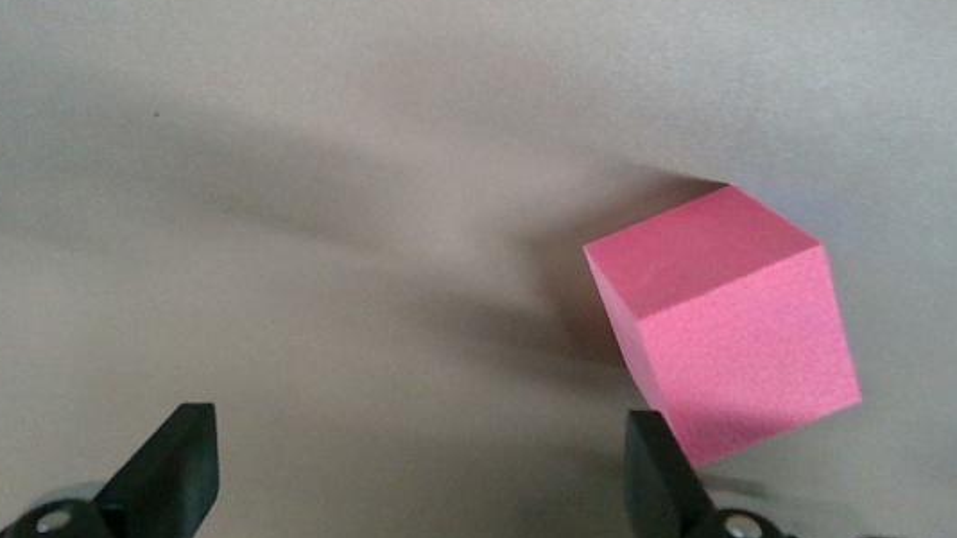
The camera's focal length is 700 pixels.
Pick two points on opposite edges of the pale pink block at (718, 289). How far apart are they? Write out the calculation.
Actual size ≈ 8.1 cm
Endpoints: (685, 204), (775, 433)
Apparent size = √((775 − 685)² + (433 − 204)²) = 246 px
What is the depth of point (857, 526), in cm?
31.3
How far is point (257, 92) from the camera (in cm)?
23.3
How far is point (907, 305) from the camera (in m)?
0.281
